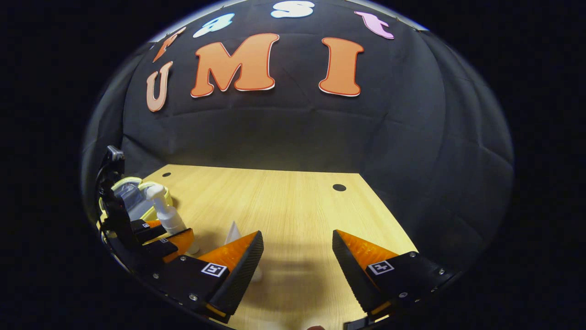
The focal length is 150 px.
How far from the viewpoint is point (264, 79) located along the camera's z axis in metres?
0.417

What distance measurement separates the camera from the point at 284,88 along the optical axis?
44.4cm

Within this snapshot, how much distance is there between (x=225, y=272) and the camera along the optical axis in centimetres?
6.4

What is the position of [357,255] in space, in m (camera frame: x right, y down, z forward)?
(0.051, 0.077, 0.090)

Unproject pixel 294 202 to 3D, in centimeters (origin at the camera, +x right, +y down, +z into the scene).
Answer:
(0.2, 11.6, 44.4)

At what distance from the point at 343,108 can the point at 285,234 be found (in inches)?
20.07

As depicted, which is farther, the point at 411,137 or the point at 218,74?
the point at 411,137

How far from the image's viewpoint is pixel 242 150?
0.603 metres

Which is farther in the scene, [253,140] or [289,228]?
[253,140]

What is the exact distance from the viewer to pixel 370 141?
22.25 inches

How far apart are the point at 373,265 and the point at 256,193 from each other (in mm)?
461

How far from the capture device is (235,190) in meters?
0.496

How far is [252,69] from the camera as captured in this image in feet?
1.278

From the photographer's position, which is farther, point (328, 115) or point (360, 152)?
point (360, 152)

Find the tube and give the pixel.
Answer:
[233,234]

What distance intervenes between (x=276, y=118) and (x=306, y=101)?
13.0cm

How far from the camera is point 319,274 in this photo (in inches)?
8.36

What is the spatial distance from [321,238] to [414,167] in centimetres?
53.1
